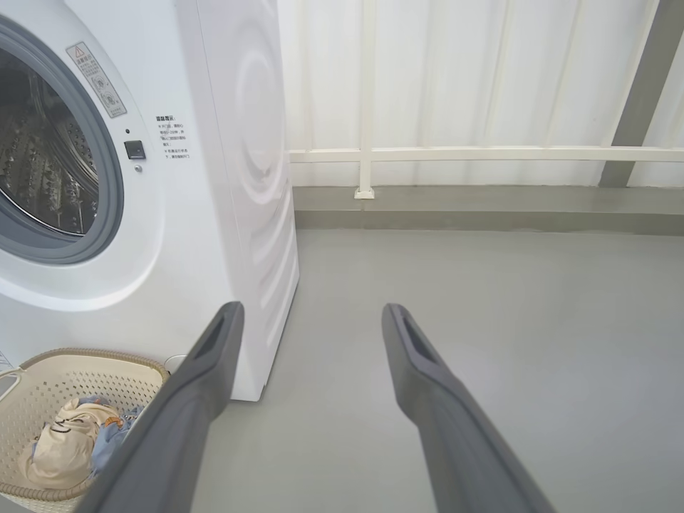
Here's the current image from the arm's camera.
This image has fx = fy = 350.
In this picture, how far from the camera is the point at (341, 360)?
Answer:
73.1 centimetres
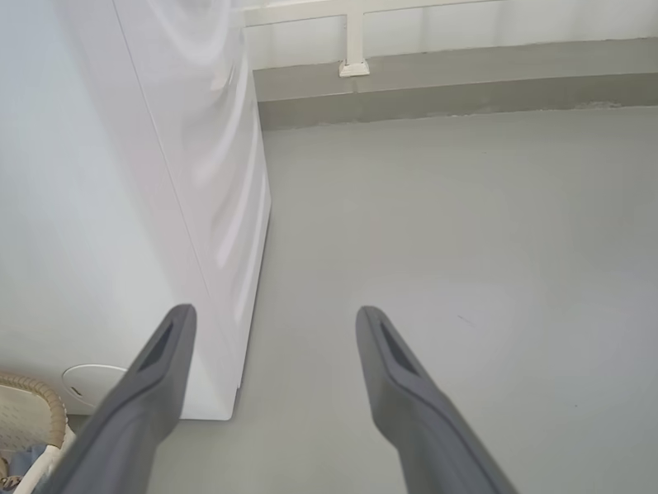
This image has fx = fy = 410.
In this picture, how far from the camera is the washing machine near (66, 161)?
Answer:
21.4 centimetres
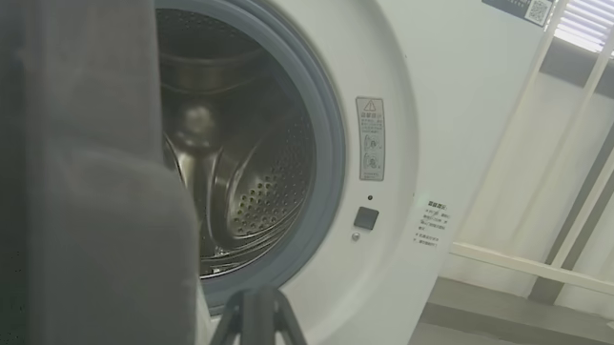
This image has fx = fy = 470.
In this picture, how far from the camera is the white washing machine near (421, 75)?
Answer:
45.8 centimetres
